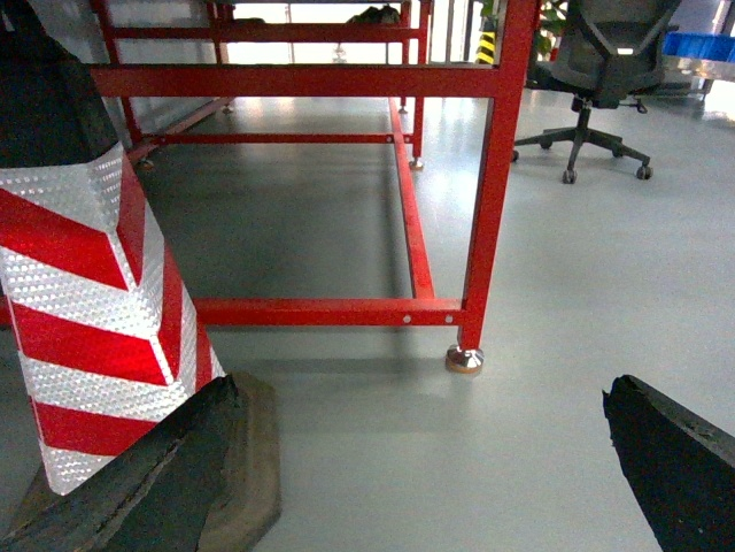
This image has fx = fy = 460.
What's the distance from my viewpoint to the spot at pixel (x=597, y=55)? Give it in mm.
About 1804 millimetres
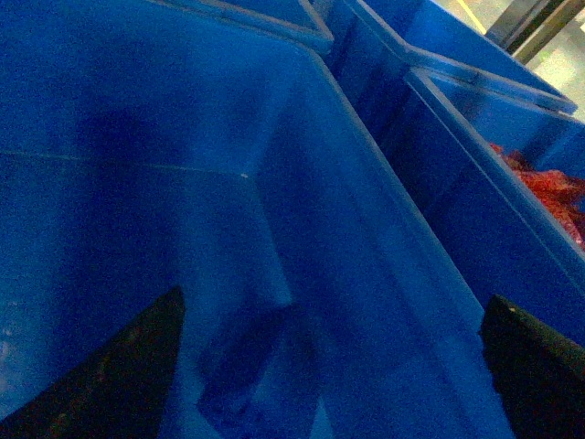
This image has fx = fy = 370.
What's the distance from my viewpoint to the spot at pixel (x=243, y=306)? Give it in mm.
About 312 millimetres
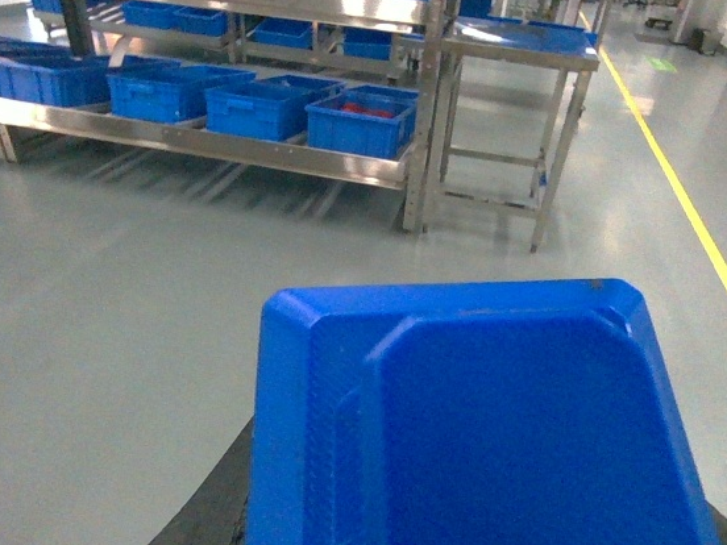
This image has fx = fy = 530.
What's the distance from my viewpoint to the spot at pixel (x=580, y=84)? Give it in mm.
About 1798 millimetres
